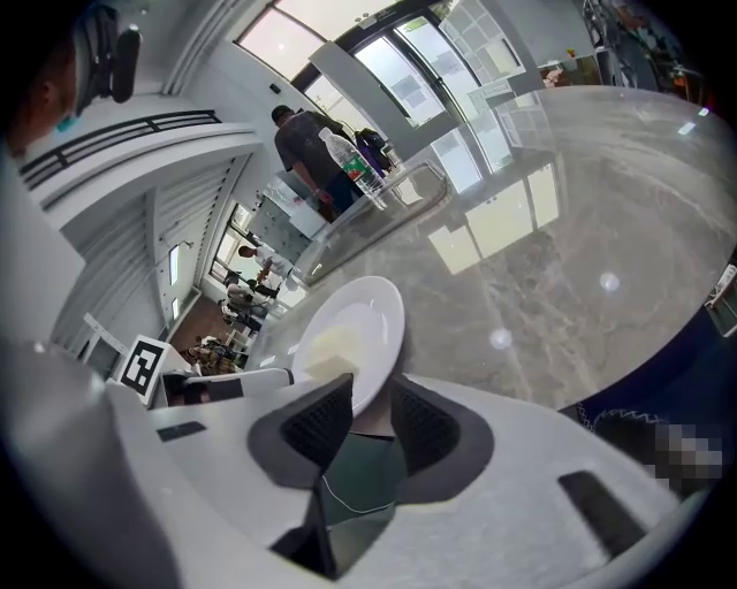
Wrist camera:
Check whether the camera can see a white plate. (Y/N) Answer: Y
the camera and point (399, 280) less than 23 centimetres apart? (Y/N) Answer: Y
